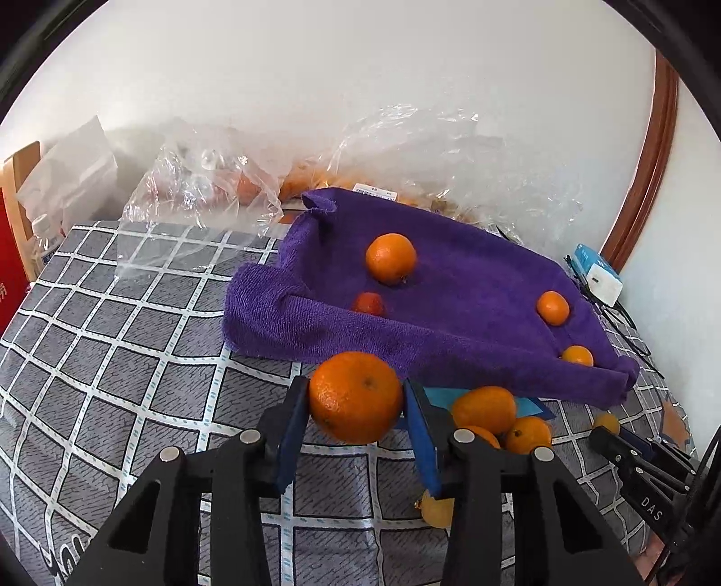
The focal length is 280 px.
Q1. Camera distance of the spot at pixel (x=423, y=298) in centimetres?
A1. 22.8

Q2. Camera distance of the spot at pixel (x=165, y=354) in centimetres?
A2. 13.9

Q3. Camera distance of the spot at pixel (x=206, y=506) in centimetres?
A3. 8.9

